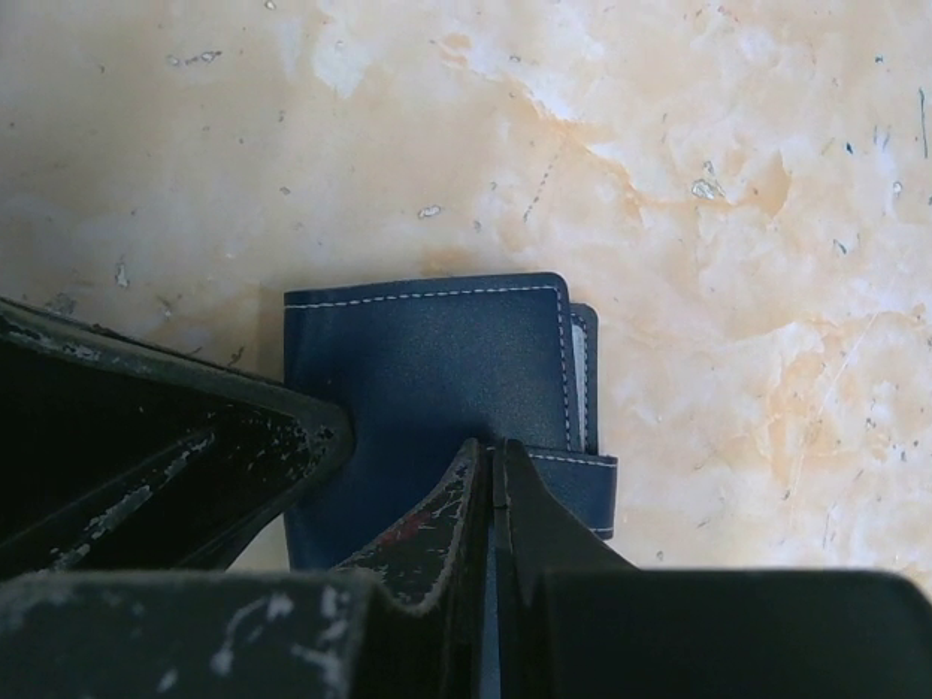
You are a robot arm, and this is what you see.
gripper advance to level with the card holder at pixel column 432, row 360: 1.5 cm.
required lateral move for the card holder at pixel column 432, row 360: Left.
